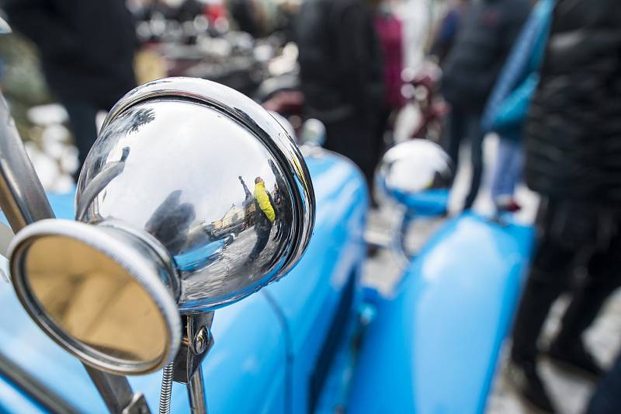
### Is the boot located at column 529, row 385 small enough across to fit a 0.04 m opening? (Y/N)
N.

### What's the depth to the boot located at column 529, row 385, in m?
1.87

